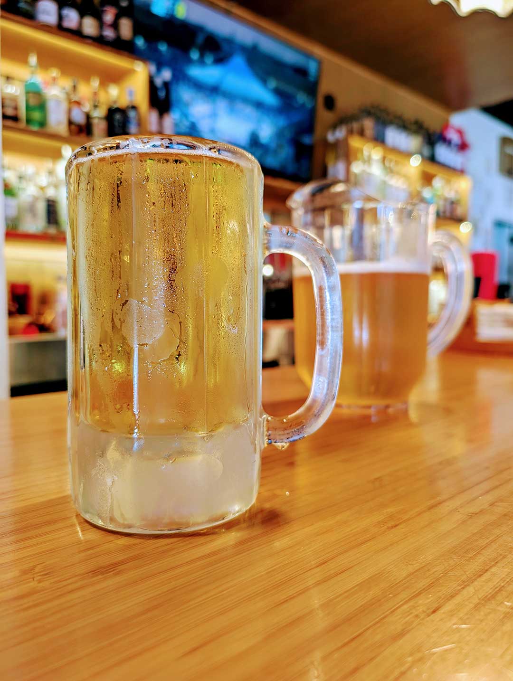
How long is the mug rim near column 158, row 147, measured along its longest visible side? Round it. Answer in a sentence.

The object referred to as the mug rim near column 158, row 147 is roughly 7 cm long.

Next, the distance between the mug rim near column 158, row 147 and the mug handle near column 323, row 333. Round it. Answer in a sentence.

The segment joining the mug rim near column 158, row 147 and the mug handle near column 323, row 333 has a length of 11 cm.

